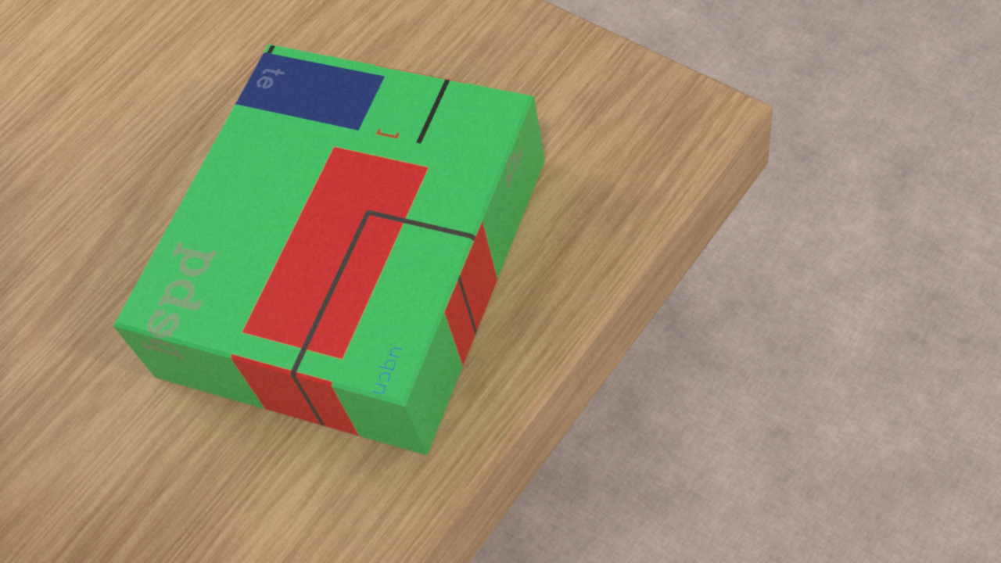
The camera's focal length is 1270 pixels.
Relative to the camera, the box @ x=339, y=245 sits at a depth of 29.2 cm.
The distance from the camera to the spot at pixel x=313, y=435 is 30.0 cm.
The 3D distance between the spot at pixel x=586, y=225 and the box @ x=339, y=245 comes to 6.5 cm.
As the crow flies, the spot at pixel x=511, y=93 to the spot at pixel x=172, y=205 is 9.9 cm.
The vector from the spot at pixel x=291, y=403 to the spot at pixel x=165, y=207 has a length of 7.8 cm.
